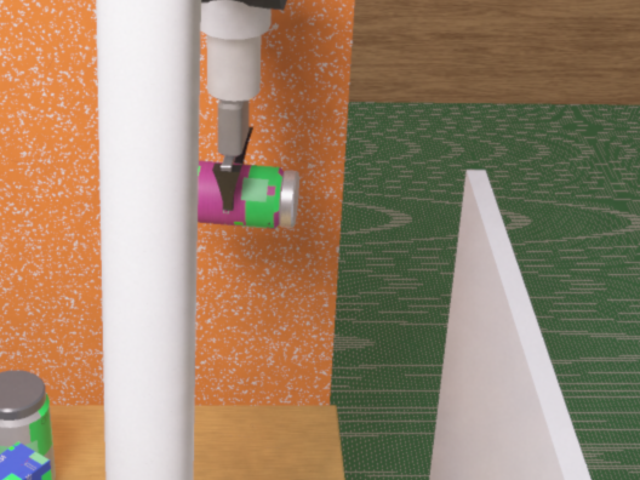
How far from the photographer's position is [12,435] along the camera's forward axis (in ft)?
4.352

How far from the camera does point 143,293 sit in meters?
0.968

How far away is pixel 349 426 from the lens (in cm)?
294.1

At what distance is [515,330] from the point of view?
116.2 centimetres

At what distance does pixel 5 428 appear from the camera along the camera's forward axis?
1.321m

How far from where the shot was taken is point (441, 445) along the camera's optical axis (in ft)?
5.060

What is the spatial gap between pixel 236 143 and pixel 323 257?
342mm

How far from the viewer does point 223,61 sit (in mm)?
1288

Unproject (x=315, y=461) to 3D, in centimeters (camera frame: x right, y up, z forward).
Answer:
(-0.5, -24.7, 146.0)

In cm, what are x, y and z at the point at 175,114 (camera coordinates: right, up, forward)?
(-10.1, 8.8, 91.4)

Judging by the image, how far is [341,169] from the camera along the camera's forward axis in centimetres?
157.1
